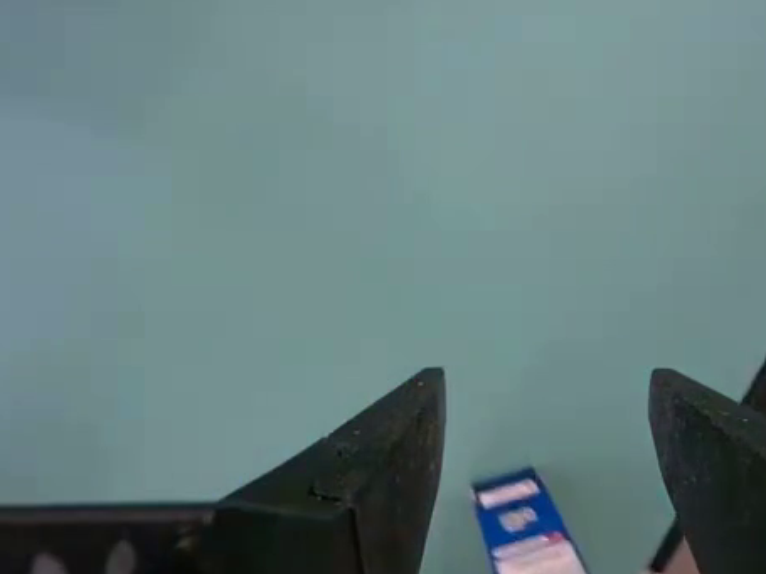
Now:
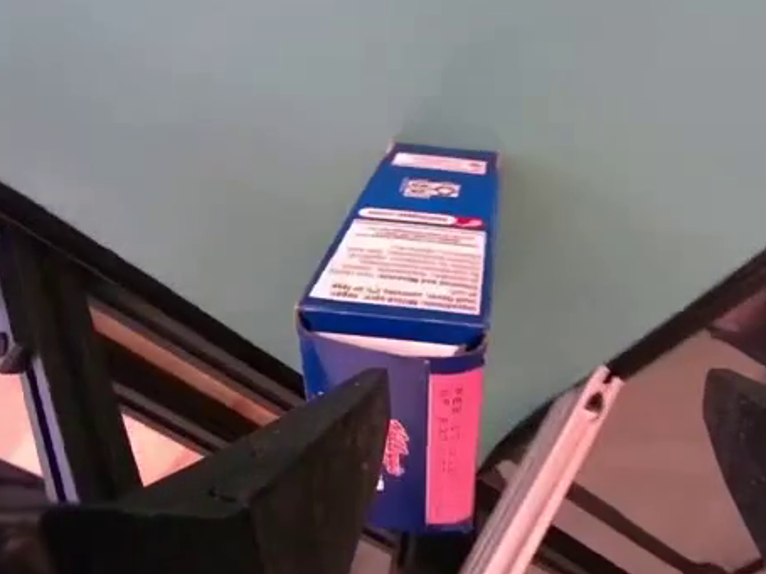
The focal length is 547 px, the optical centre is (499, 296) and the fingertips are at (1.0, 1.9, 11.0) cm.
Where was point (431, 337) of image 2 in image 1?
out of view
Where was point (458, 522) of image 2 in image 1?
out of view
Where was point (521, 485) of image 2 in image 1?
out of view
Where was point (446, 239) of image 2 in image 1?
[553, 555]
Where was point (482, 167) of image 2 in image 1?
[532, 484]
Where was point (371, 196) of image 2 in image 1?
[491, 539]
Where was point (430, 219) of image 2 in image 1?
[535, 544]
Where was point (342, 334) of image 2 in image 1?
out of view
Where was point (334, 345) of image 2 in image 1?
out of view
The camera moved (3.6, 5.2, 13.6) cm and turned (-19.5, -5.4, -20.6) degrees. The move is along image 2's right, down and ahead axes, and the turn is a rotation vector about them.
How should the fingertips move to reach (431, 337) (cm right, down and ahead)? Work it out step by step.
Match in image 1: out of view, so can't triangulate
Depth ~ 11.4 cm
Right of the camera = (x - centre x) * depth / focal length = (431 - 499) * 11.4 / 547 = -1.4 cm
Down from the camera = (y - centre y) * depth / focal length = (337 - 296) * 11.4 / 547 = 0.9 cm
Offset = (right, down, depth) - fingertips = (-1.4, 0.9, 11.4) - (1.0, 1.9, 11.0) = (-2.4, -1.0, 0.4) cm
Between the fingers? maybe
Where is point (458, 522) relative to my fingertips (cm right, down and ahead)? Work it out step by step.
Match in image 1: out of view, so can't triangulate
Depth ~ 14.5 cm
Right of the camera = (x - centre x) * depth / focal length = (458 - 499) * 14.5 / 547 = -1.1 cm
Down from the camera = (y - centre y) * depth / focal length = (522 - 296) * 14.5 / 547 = 6.0 cm
Offset = (right, down, depth) - fingertips = (-1.1, 6.0, 14.5) - (1.0, 1.9, 11.0) = (-2.1, 4.1, 3.5) cm
Between the fingers? no
